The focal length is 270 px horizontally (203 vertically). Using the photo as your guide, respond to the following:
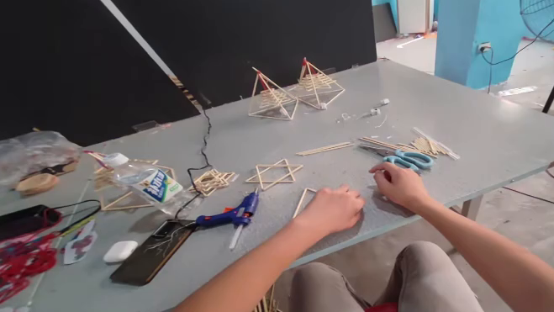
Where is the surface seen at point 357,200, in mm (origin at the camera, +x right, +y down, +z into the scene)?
(126, 95, 426)

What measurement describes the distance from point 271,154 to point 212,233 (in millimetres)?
315

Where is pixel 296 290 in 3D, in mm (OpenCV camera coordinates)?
(38, 441, 640)

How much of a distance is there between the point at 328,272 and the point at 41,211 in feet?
2.299

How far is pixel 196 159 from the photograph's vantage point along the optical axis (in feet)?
2.910

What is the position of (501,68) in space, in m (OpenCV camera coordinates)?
(1.873, -1.021, 2.086)

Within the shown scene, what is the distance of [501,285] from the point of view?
237 mm

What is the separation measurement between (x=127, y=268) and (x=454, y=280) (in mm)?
666

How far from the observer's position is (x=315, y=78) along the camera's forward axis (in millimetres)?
987

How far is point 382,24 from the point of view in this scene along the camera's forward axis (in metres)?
4.205

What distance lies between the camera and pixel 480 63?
2.001 meters

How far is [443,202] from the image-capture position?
426mm

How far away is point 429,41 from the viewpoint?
360.9 centimetres

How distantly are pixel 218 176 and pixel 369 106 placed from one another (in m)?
0.528

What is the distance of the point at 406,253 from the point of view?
0.658m

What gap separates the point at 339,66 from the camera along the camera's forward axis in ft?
4.039
